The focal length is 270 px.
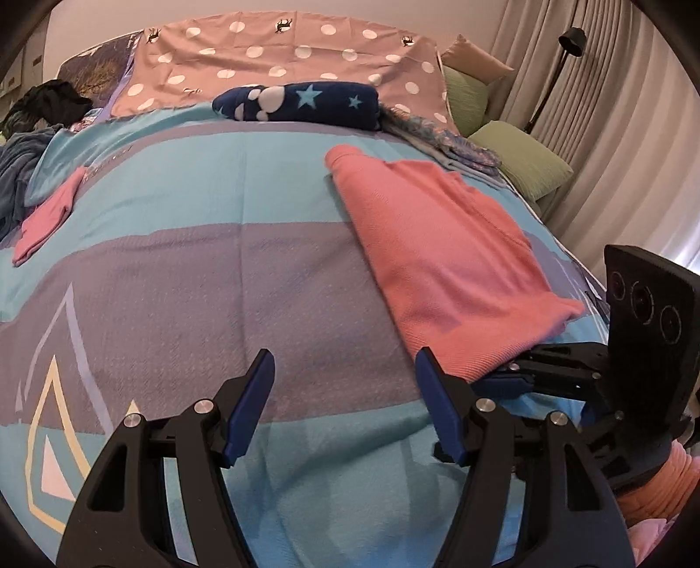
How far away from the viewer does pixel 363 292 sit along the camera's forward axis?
190 millimetres

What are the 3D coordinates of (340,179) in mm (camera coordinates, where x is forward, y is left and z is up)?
(246, 6, 101)

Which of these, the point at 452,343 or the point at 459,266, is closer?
the point at 452,343

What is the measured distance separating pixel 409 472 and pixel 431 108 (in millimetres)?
1274

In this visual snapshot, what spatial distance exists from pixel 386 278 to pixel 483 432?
13.3 centimetres

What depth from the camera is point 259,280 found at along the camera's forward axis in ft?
0.580

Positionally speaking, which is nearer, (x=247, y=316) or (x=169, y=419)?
(x=169, y=419)

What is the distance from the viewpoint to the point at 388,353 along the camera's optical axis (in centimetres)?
16.1

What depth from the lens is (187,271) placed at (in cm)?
16.8

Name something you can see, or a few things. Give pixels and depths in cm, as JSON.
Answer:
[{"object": "polka-dot pillow", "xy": [280, 57], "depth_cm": 76.2}, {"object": "pink knit garment", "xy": [442, 245], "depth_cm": 19.7}]

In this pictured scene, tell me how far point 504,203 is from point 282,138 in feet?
1.329

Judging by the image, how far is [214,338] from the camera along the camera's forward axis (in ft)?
0.464

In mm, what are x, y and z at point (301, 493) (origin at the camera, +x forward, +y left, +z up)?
(98, 21, -98)

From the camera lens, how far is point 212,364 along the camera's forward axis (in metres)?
0.131

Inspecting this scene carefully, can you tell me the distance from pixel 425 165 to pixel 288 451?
0.313 meters

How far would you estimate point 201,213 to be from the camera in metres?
0.210

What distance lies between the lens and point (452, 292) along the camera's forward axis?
0.175m

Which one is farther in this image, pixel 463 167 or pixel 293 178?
pixel 463 167
